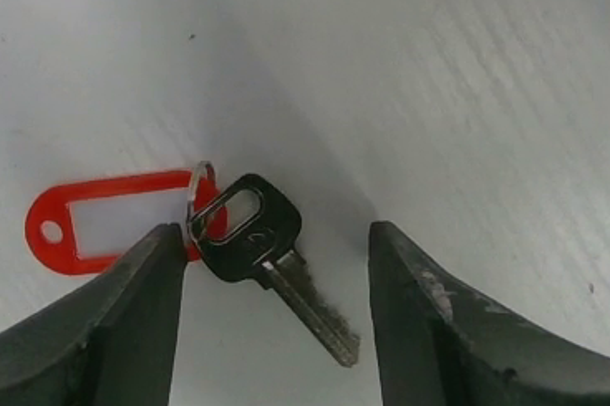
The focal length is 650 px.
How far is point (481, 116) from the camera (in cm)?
14.3
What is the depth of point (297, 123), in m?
0.146
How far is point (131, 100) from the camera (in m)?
0.148
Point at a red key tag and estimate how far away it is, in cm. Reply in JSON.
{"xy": [105, 204], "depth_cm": 15.1}
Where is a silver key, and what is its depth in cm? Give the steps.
Position in the image: (257, 249)
Edges: (221, 194), (346, 365)
Size in the image = sqrt((346 - 221)**2 + (365 - 194)**2) = 212 px
Actual size ~ 5.0 cm
Distance from the camera = focal length * actual size / size in the image = 650 * 5.0 / 212 = 15.3 cm
